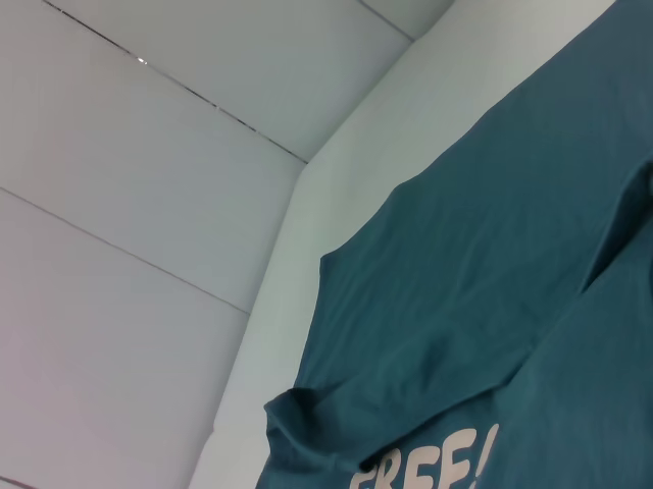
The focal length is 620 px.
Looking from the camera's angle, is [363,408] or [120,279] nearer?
[363,408]

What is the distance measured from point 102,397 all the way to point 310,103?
642mm

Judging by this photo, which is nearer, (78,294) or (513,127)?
(513,127)

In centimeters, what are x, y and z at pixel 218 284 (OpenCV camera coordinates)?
(-20.3, 6.7, 110.4)

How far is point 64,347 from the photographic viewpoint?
0.93m

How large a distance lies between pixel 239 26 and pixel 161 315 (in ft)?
1.70

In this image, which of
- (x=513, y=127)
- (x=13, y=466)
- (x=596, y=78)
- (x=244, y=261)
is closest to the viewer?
(x=596, y=78)

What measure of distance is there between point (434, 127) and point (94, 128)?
64.5 centimetres

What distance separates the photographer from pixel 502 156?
567 millimetres

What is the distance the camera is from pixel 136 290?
3.353 feet

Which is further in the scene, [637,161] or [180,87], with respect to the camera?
[180,87]

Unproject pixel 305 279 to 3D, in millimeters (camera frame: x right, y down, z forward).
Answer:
(-40, 48, 912)

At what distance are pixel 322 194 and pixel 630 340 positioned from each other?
30.57 inches

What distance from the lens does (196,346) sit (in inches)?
40.66

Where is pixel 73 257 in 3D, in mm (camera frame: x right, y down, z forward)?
(-413, 16, 995)

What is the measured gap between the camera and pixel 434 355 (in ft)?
1.63

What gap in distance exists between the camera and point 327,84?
1150mm

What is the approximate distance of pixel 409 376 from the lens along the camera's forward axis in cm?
51.2

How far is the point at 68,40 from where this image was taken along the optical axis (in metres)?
1.14

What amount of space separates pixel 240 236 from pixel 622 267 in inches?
34.56

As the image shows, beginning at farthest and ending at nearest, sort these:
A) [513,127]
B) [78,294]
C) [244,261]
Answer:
[244,261], [78,294], [513,127]

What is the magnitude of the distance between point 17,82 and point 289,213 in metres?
0.52

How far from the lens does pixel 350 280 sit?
74.2cm
